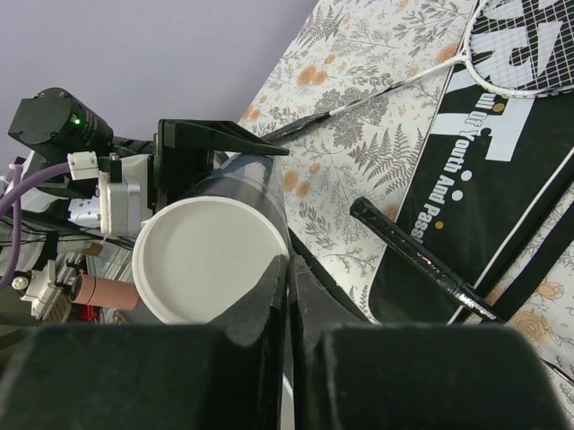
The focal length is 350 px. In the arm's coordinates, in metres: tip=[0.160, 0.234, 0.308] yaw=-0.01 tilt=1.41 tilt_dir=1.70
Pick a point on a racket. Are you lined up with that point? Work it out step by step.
Racket: at (517, 48)
Where the gripper would land, going straight down: (483, 338)
Gap right in the picture: about 0.116 m
Gap up in the picture: about 0.305 m
Picture right, in the arm's axes = (cos(yaw), sin(yaw)) = (cos(-0.01), sin(-0.01)) = (1.000, -0.010)
Picture up, in the arm's axes = (-sin(yaw), cos(yaw)) = (0.010, 1.000)
Move = gap right * picture right + gap up * picture up = 0.116 * (1.000, -0.010) + 0.305 * (0.010, 1.000) = (0.119, 0.304) m
Goal = tip + move = (0.160, 0.234) + (0.119, 0.304) = (0.279, 0.538) m
Distance to move = sqrt(0.119^2 + 0.304^2) = 0.326 m
Lined up (within 0.02 m)? 0.326 >= 0.02, so no
